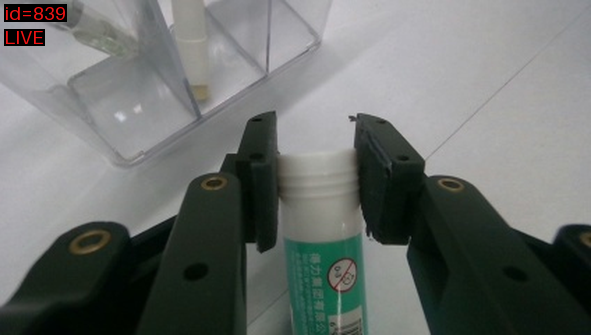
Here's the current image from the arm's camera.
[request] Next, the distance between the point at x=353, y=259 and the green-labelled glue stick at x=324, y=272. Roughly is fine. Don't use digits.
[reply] One centimetre.
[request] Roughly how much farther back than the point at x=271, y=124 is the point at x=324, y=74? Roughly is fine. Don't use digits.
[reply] Six centimetres.
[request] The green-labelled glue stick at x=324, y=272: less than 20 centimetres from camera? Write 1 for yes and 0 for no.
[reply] 1
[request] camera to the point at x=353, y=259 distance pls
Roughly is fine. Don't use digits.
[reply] Ten centimetres.
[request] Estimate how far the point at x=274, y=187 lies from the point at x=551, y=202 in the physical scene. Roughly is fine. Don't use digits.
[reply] Fifteen centimetres.
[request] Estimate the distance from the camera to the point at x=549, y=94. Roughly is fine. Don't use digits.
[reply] Eighteen centimetres.
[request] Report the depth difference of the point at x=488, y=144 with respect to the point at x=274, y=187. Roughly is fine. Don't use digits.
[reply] Seven centimetres.
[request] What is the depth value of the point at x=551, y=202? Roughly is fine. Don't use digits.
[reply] Fifteen centimetres.
